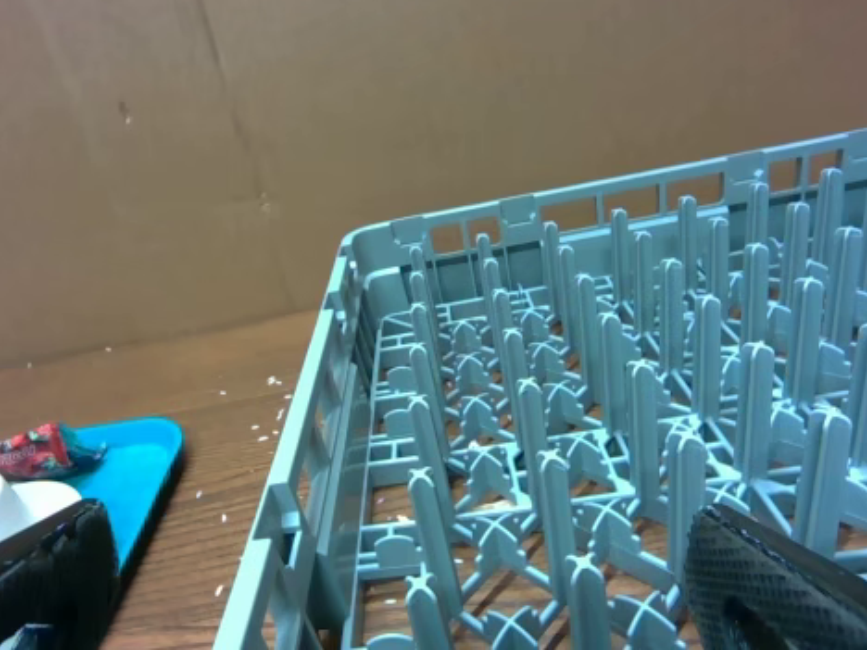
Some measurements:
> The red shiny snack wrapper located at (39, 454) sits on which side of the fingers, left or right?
Left, that's it.
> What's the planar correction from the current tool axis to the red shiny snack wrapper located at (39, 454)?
Move the gripper 251 mm to the left and 190 mm down.
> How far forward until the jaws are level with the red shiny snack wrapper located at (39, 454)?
Approx. 263 mm.
